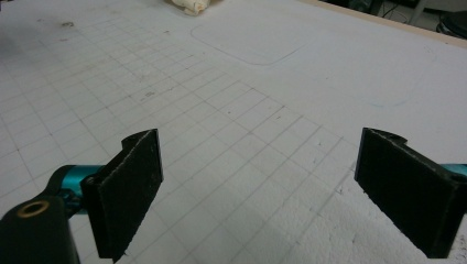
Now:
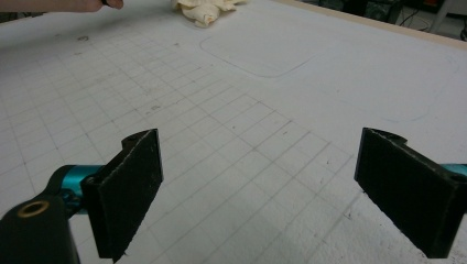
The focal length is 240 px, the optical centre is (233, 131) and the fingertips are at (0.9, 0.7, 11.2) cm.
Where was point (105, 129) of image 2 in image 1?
[99, 115]
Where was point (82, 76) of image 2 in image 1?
[70, 63]
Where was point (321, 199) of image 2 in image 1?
[314, 177]
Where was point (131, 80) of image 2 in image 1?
[123, 67]
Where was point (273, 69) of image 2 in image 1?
[265, 57]
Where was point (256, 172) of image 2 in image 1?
[252, 153]
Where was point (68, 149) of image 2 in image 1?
[63, 134]
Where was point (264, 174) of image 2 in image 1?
[261, 155]
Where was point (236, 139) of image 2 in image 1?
[232, 124]
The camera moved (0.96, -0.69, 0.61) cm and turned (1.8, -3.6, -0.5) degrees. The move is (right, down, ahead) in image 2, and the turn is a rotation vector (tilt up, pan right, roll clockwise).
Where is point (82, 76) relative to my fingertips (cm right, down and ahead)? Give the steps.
In image 1: (70, 63)
Lens distortion: small
Corrected for the turn = (70, 63) rotated by (-1.8, 3.6, 0.5) degrees = (93, 72)
Shift in x = 93 − 82 = 11 px
Pixels from centre = 93 − 233 = -140 px
Depth = (focal length × move right − pixels from centre × move ahead) / shift = (240 × 0.96 − (-140) × 0.61) / 11 = (230.4 − (-85.4)) / 11 = 315.8 / 11 = 28.7 cm
Right of the camera ≈ -18.3 cm
Down from the camera ≈ -6.7 cm
Offset = (right, down, depth) − fingertips = (-18.3, -6.7, 28.7) − (0.9, 0.7, 11.2) = (-19.2, -7.4, 17.5) cm
If I closed now, would that point be between the fingertips? no
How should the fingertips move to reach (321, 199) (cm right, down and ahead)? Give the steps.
In image 1: (314, 177)
Lens distortion: small
Corrected for the turn = (314, 177) rotated by (-1.8, 3.6, 0.5) degrees = (331, 187)
Shift in y = 187 − 199 = -12 px
Pixels from centre = 187 − 131 = 56 px
Depth = (focal length × move down − pixels from centre × move ahead) / shift = (240 × (-0.69) − 56 × 0.61) / (-12) = (-165.6 − 34.16) / (-12) = -199.76 / (-12) = 16.6 cm
Right of the camera = (x − centre x) × depth / focal length = (321 − 233) × 16.6 / 240 = 6.1 cm
Down from the camera = (y − centre y) × depth / focal length = (199 − 131) × 16.6 / 240 = 4.7 cm
Offset = (right, down, depth) − fingertips = (6.1, 4.7, 16.6) − (0.9, 0.7, 11.2) = (5.2, 4.0, 5.4) cm
If I closed now, would that point be between the fingertips? no
